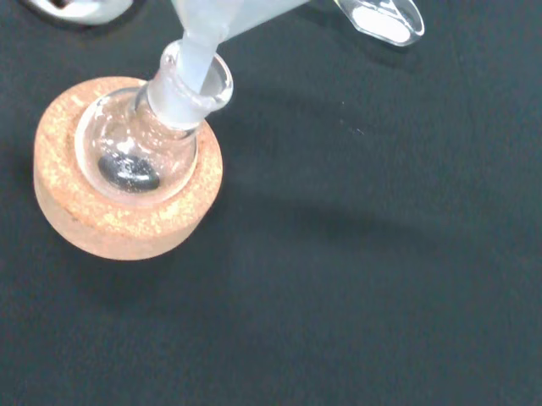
The depth of point [33, 56] is 10.0in.
The depth of point [14, 330] is 8.0in.
The depth of point [207, 334] is 9.2in.
